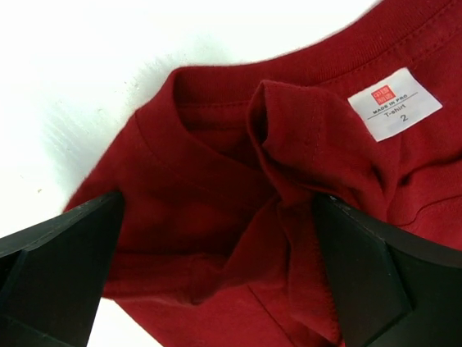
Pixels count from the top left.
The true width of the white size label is 1.0 inches.
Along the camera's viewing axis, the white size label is 4.7 inches out.
